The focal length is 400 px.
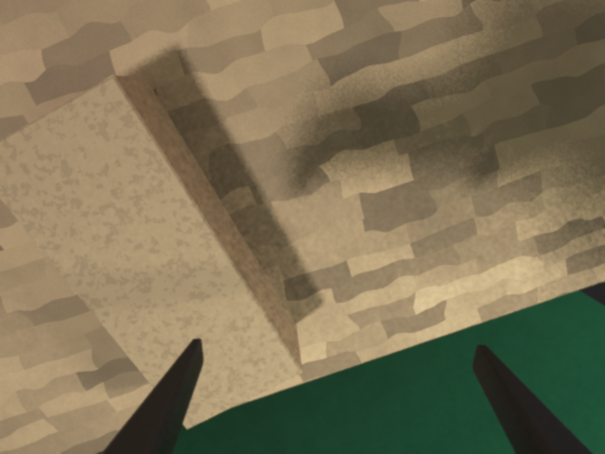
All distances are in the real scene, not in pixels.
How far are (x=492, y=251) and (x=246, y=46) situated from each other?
16.2cm

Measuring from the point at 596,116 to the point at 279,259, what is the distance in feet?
0.57

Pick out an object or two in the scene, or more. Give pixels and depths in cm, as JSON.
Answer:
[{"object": "box", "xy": [148, 242], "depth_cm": 15.5}]

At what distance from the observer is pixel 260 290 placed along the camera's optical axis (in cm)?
18.0

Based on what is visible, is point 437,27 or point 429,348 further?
point 429,348

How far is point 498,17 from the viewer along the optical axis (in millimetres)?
180

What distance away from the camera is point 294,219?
20.1cm

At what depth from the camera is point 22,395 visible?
0.714ft

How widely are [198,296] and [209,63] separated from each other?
10.1cm

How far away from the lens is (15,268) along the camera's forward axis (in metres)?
0.20

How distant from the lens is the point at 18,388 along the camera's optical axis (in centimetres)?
21.6

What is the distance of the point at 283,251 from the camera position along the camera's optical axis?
20.5cm

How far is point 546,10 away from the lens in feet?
0.59

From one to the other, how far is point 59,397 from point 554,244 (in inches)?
11.21

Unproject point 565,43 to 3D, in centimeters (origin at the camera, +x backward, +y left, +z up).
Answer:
(-18.6, -12.3, 8.5)

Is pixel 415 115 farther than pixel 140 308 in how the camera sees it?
Yes

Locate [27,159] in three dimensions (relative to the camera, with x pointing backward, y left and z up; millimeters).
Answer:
(-141, 97, 24)

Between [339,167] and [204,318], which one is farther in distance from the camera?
[339,167]
